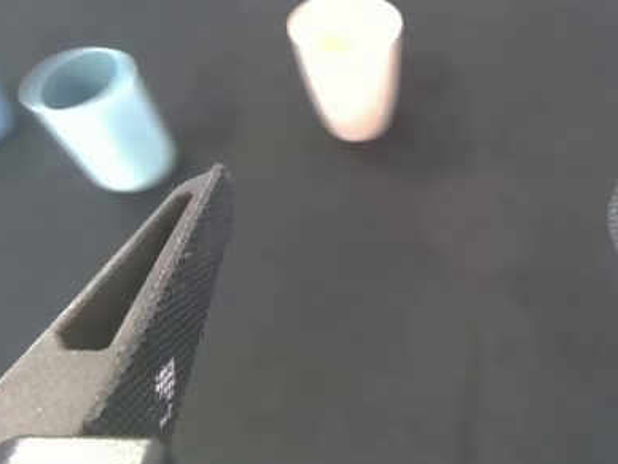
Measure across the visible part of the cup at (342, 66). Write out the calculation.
Physical size ≈ 7.7 cm
Opposite edges: (300, 66), (398, 66)
Size in pixels = 398 − 300 = 98 px
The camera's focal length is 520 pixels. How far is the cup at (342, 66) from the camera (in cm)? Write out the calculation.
Depth = focal length × physical size / size in pixels = 520 × 7.7 / 98 = 40.9 cm
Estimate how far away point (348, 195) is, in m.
0.432
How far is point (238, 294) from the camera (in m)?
0.384
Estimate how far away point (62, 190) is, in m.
0.454
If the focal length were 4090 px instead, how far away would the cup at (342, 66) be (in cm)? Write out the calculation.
Depth = focal length × physical size / size in pixels = 4090 × 7.7 / 98 = 321.4 cm
